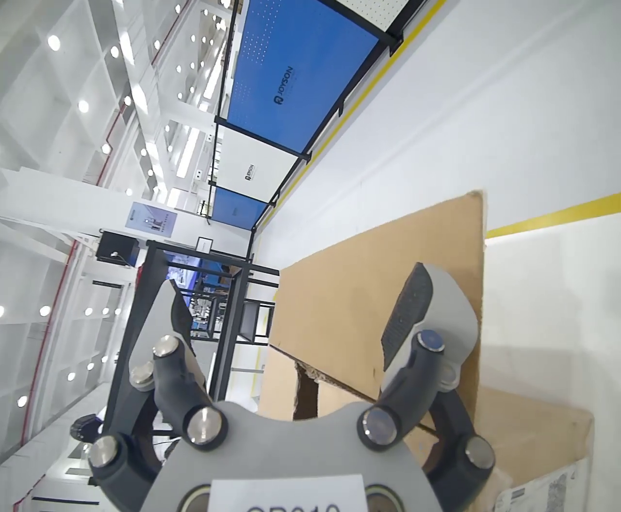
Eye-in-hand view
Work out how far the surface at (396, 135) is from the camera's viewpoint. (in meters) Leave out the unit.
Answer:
1.291
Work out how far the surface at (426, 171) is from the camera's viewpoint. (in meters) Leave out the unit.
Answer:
1.024
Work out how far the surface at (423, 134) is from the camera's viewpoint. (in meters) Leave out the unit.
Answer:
1.097
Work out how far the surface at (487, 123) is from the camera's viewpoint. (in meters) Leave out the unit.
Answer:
0.804
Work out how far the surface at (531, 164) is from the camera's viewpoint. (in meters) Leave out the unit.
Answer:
0.645
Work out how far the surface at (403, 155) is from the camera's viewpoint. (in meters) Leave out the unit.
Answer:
1.186
